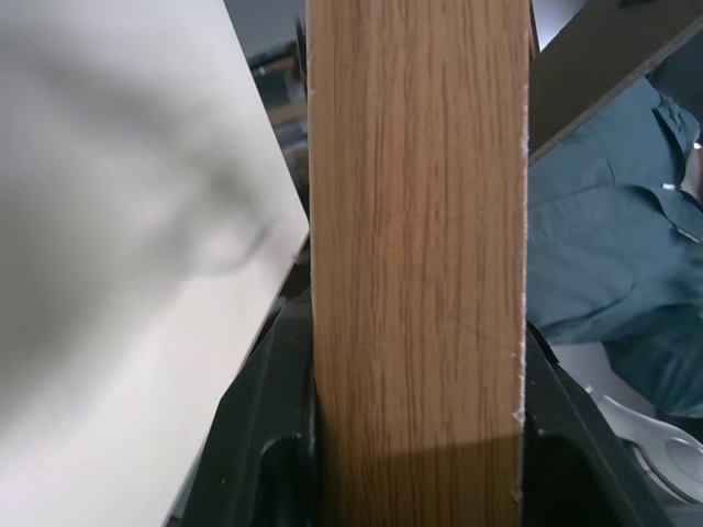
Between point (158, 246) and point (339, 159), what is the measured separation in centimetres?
22.5

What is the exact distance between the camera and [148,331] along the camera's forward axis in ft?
0.763

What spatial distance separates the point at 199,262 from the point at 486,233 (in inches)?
10.26

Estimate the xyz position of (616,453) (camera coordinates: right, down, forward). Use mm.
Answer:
(34, 24, 55)

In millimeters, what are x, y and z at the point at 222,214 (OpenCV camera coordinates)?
(-99, -39, 331)

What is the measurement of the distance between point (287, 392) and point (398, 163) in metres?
0.036

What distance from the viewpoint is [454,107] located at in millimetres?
59

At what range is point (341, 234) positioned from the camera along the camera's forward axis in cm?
6.0

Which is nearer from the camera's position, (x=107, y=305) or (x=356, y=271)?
(x=356, y=271)

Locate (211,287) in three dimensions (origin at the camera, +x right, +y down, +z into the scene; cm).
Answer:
(-9.6, 1.5, 29.6)

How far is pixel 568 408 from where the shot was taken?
0.060m

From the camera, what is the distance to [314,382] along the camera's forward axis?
0.064 m

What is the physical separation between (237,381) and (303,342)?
12mm

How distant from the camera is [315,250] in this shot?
63mm

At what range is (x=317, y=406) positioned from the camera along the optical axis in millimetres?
62

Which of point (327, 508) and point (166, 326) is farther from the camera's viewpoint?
point (166, 326)

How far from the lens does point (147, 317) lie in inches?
9.22

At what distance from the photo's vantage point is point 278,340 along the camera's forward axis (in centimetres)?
7.2
